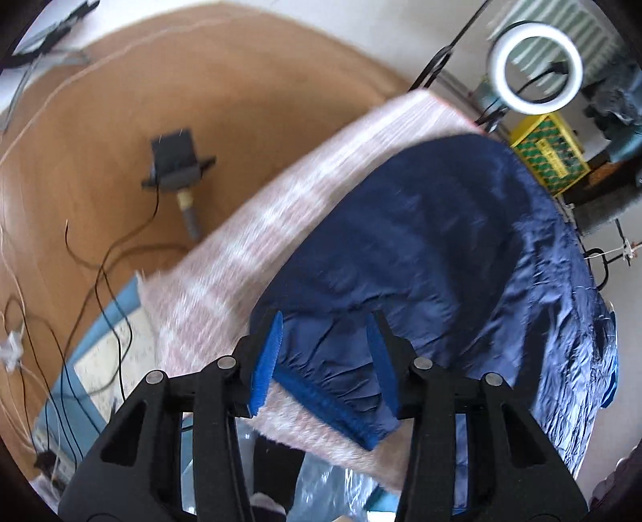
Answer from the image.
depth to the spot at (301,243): 7.6 inches
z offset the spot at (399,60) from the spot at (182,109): 20.8 inches
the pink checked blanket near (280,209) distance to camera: 7.9 inches
